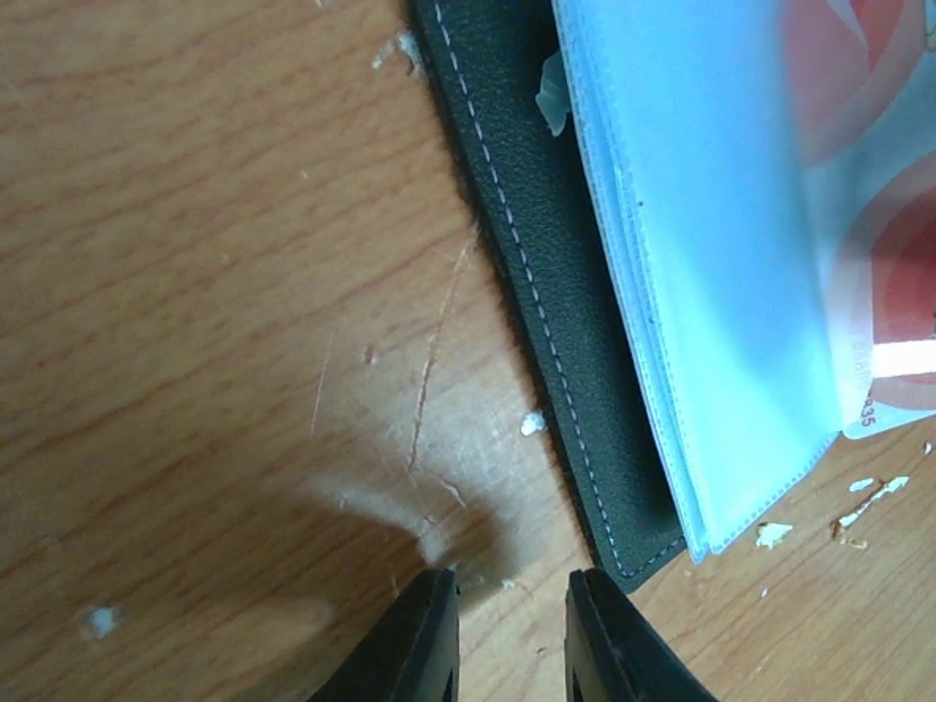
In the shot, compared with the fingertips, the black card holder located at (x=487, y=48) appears higher.
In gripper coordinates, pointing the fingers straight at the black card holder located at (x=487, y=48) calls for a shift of 0.4 cm left and 7.7 cm up.
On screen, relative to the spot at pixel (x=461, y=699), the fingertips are higher.
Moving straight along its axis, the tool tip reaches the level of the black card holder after 2.1 cm.
